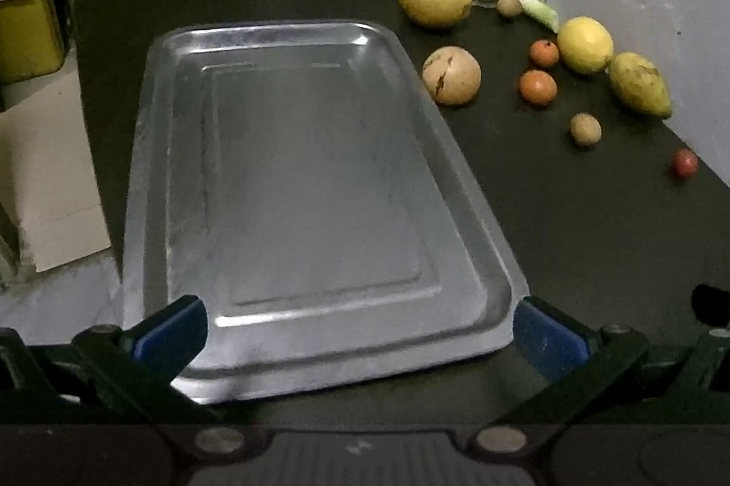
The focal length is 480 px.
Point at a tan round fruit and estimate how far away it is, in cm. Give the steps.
Position in the image: (451, 74)
Edge pixels: (439, 48), (466, 103)
Span in the image = sqrt((466 - 439)**2 + (103 - 48)**2) = 61 px
Actual span ~ 4.8 cm
Depth = focal length * actual span / span in the image = 480 * 4.8 / 61 = 37.8 cm
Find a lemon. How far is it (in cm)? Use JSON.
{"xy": [585, 44], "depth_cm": 40.9}
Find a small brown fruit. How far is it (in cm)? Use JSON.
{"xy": [585, 128], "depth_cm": 34.6}
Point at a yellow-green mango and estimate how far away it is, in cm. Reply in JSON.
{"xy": [639, 83], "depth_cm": 38.2}
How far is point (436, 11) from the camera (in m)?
0.422
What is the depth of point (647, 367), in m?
0.082
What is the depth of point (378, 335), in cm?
22.8
